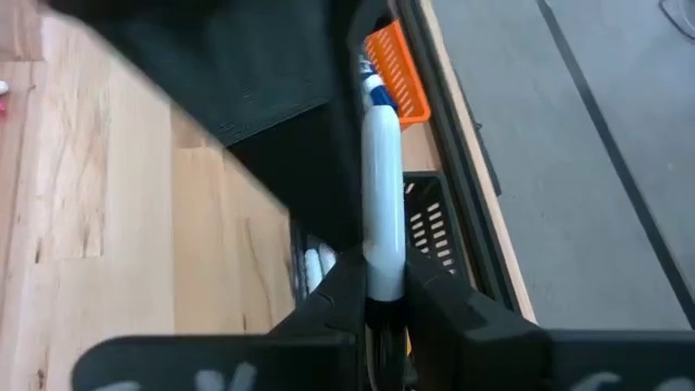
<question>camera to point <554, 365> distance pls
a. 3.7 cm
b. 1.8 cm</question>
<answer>a. 3.7 cm</answer>
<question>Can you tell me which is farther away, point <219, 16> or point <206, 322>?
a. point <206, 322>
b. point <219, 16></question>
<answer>a. point <206, 322></answer>
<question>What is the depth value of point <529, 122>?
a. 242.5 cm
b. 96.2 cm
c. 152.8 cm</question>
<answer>c. 152.8 cm</answer>
